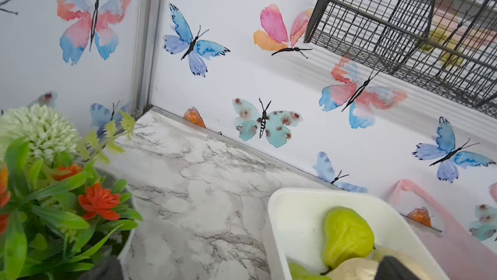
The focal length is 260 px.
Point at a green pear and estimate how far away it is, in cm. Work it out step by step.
Pixel: (348, 234)
Edges: (324, 242), (368, 225)
Apparent span = sqrt((368 - 324)^2 + (242 - 225)^2) = 47 px
Real span: about 6.8 cm
Depth = focal length * real span / apparent span = 260 * 6.8 / 47 = 37.6 cm
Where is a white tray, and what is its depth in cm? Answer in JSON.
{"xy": [299, 208], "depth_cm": 41.1}
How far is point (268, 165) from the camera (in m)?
0.538
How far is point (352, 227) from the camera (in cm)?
37.7
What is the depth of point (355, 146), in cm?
54.0
